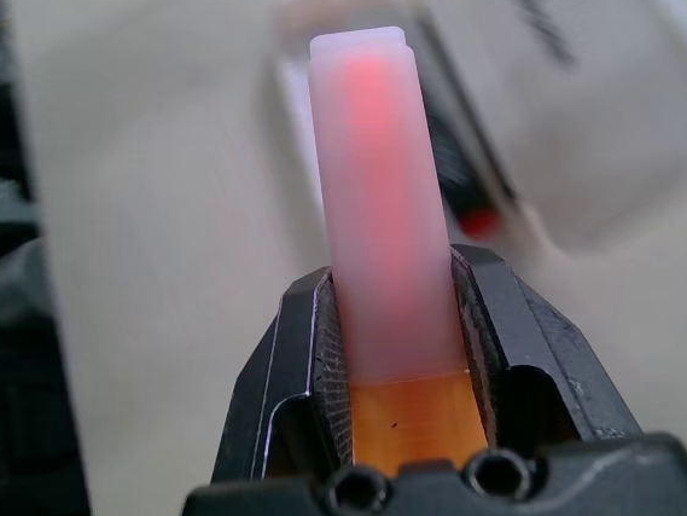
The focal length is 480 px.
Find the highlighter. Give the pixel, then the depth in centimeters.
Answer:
[378,209], 9.3 centimeters

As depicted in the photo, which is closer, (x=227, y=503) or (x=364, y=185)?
(x=227, y=503)

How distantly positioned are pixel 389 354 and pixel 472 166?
0.530 feet

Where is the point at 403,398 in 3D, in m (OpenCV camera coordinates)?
(0.011, 0.026, 0.087)

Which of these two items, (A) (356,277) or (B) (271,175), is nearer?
(A) (356,277)

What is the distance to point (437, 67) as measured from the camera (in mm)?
261

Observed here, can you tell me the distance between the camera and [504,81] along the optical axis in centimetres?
22.1

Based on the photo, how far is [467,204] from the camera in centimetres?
21.8

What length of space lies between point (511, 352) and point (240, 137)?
22.6cm

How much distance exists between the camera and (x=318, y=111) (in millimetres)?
100

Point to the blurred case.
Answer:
(603, 122)

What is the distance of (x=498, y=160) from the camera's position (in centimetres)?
22.9

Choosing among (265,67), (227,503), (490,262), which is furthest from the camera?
(265,67)

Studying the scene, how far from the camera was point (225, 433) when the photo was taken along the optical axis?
61 mm

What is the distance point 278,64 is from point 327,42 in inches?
7.28

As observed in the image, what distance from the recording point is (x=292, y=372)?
0.219 feet

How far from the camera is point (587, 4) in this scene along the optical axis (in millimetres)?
173

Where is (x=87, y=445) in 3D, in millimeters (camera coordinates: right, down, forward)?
(-115, 84, 215)
